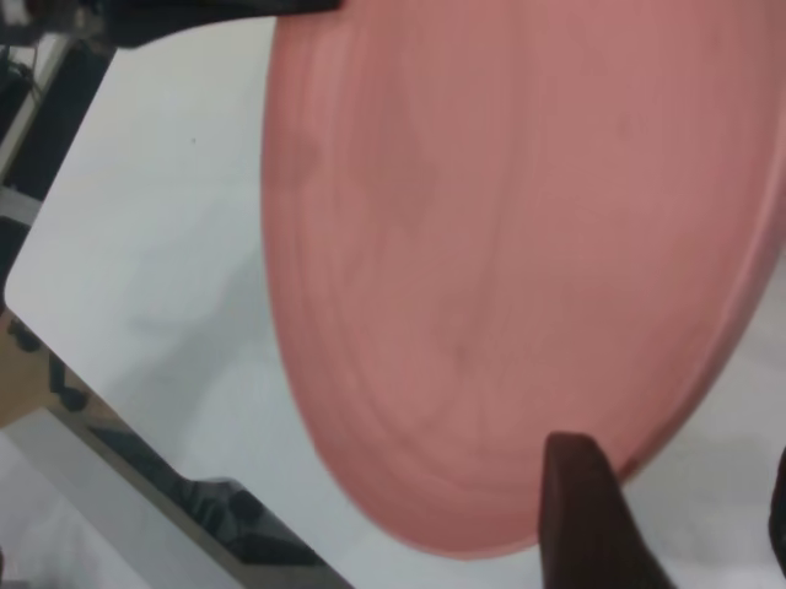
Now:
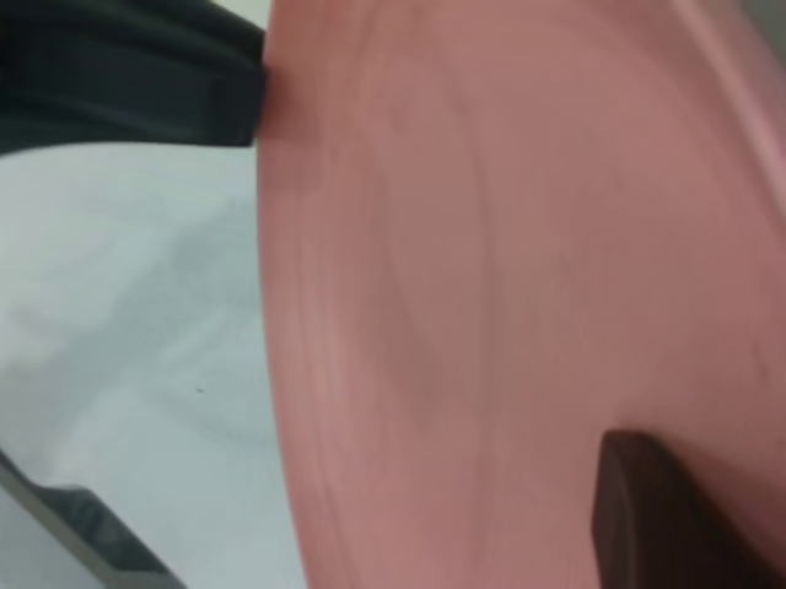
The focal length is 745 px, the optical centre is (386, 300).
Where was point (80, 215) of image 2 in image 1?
[206, 231]
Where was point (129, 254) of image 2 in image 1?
[255, 265]
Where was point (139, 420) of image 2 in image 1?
[275, 417]
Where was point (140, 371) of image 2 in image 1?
[273, 372]
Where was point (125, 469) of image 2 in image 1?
[266, 463]
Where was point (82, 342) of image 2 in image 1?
[217, 348]
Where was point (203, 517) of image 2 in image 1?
[342, 506]
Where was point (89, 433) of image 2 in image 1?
[229, 431]
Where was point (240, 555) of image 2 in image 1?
[379, 540]
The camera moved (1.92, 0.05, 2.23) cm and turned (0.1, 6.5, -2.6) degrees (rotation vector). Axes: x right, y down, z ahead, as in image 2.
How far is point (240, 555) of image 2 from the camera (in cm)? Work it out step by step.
Match in image 1: (379, 540)
Lens distortion: small
With the camera's turn undone = (379, 540) rotated by (-0.1, -6.5, 2.6) degrees = (283, 541)
Shift in x = 283 - 240 = 43 px
Pixels from centre = 283 - 386 = -103 px
Depth = (focal length · move right - pixels from centre · move ahead) / shift = (745 · 1.92 - (-103) · 2.23) / 43 = (1430.4 - (-229.69)) / 43 = 1660.09 / 43 = 38.6 cm
